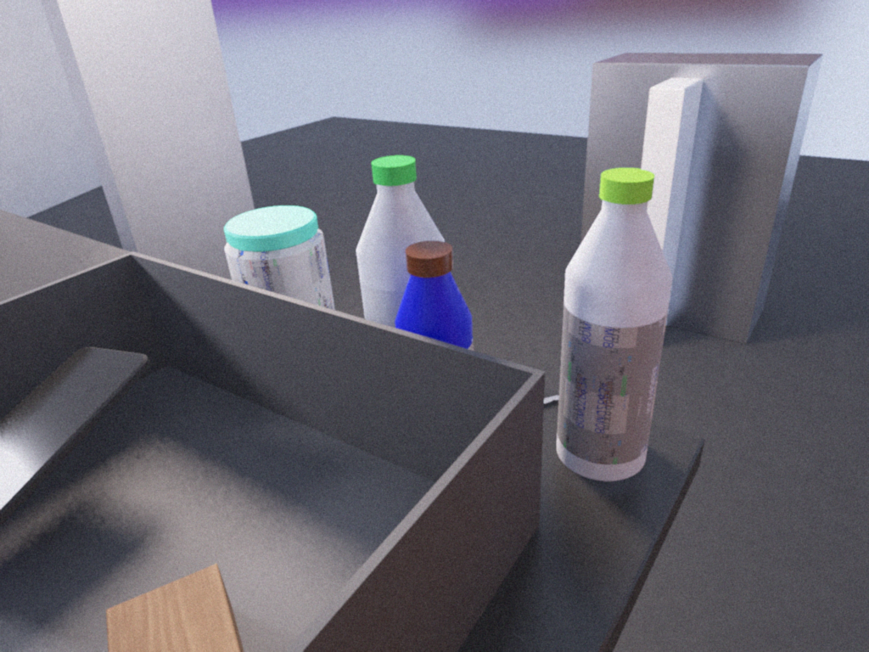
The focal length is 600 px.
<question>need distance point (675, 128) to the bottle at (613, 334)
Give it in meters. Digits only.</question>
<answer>1.57</answer>
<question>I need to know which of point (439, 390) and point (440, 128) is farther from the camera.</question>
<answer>point (440, 128)</answer>
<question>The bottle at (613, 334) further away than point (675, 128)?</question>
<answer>no</answer>
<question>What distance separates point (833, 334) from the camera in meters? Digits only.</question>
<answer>2.09</answer>
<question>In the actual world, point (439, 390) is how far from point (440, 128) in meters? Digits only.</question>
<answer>5.43</answer>
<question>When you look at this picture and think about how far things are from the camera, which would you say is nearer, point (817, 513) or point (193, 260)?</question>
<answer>point (817, 513)</answer>
